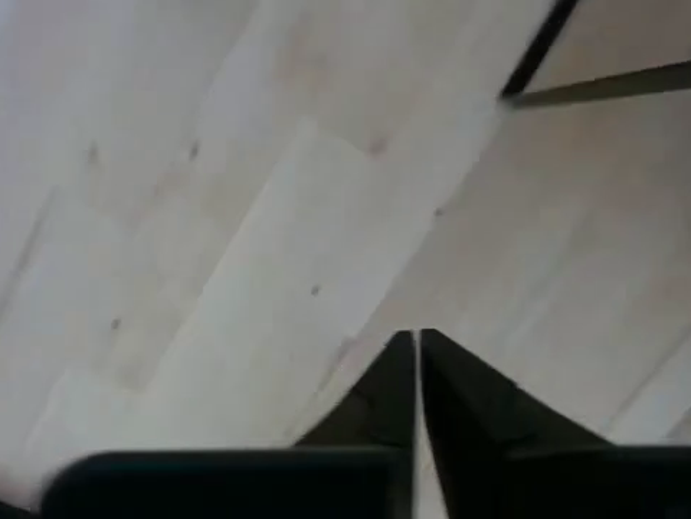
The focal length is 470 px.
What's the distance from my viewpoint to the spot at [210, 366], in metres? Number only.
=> 0.295
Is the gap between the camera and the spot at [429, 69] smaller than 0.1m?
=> No.
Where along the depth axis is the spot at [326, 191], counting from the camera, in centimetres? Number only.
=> 26.4
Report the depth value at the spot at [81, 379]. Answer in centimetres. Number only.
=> 29.5
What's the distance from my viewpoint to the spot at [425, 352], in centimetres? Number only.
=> 9.0
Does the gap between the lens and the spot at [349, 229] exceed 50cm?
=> No.
